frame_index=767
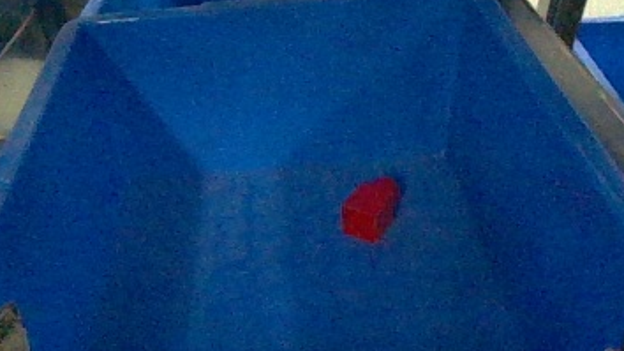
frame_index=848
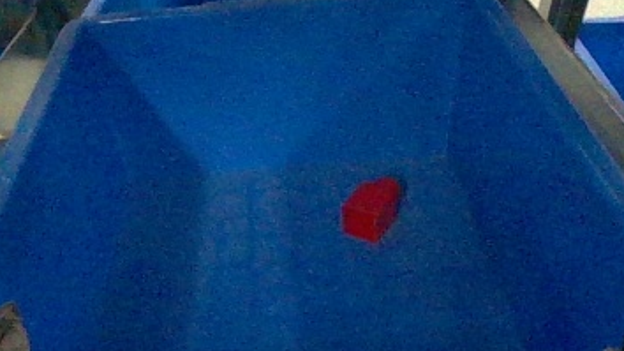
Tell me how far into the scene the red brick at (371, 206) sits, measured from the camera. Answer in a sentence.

The red brick at (371, 206) has a depth from the camera of 23.0 inches.

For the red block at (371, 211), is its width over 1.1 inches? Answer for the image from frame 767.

yes

